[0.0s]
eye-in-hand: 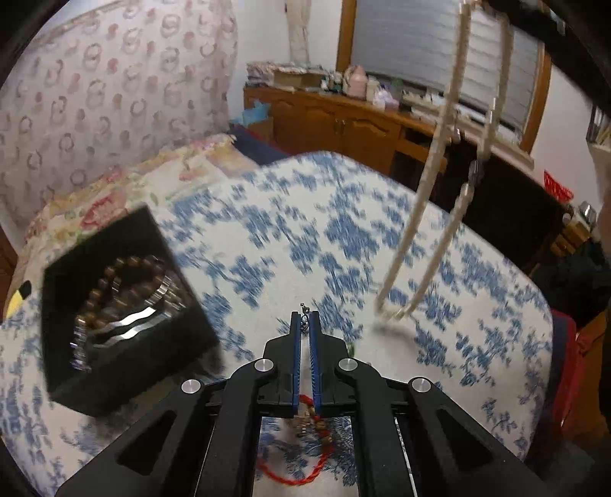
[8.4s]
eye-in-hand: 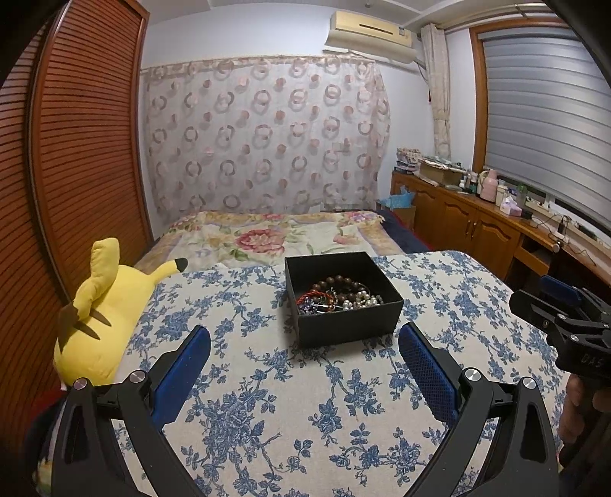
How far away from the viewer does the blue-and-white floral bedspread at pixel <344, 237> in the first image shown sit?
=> 24.0 centimetres
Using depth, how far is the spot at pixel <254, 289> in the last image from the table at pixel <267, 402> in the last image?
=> 19.6 centimetres
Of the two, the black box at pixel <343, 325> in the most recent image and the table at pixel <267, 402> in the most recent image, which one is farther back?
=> the black box
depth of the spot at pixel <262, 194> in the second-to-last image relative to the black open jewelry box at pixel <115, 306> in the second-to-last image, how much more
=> 14.2 centimetres
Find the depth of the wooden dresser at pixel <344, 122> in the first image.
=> 123.1 centimetres
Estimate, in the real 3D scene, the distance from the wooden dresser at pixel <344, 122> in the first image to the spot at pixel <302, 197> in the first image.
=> 123.0 centimetres
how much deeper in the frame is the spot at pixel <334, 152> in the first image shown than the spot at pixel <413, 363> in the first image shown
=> 124.3 centimetres
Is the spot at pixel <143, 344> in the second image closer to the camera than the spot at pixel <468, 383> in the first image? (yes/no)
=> no
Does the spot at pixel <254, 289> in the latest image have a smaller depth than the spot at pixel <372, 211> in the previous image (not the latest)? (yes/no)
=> no
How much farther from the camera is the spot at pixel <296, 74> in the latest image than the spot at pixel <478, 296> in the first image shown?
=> 139.7 centimetres
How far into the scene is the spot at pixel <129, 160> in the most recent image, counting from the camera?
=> 85.6 centimetres
